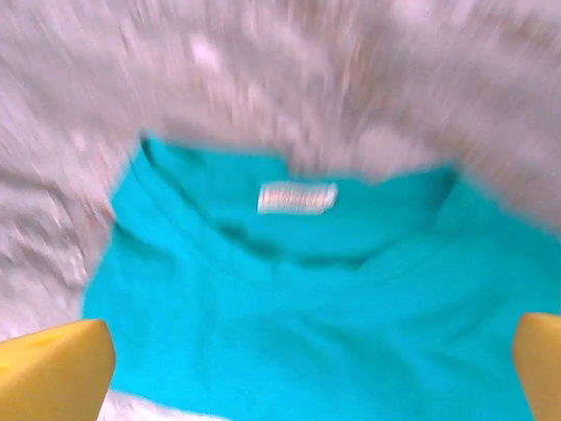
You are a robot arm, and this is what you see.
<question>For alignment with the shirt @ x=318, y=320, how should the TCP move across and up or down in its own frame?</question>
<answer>Right 0.4 cm, then down 10.4 cm</answer>
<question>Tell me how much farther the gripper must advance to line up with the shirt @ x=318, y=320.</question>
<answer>Approximately 11.4 cm</answer>
